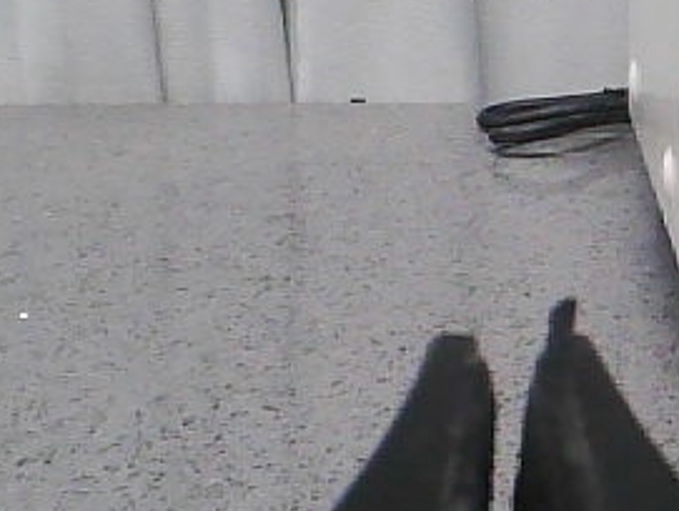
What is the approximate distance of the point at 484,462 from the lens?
9.0 cm

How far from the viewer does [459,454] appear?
0.09 m

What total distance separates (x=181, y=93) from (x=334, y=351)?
327 mm

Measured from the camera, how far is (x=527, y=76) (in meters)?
0.69

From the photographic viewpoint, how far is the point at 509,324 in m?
0.42

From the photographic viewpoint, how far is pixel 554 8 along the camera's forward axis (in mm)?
672

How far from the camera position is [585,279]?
0.45 meters

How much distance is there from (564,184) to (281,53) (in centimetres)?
21.3

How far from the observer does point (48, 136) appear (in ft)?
2.15

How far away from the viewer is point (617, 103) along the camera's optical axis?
0.60 m

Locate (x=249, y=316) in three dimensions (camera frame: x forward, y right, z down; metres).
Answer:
(0.444, -0.030, 0.020)

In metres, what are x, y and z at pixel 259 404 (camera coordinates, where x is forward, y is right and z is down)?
(0.387, -0.023, 0.043)

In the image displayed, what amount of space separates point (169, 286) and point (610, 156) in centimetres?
22.1

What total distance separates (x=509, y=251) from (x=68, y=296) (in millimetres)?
162

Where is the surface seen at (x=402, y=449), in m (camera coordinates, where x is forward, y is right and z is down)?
(0.092, 0.005, 0.014)

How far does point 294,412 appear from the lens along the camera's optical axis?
380 millimetres

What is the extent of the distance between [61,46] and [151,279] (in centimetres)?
26.7

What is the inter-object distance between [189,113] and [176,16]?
5.6 centimetres
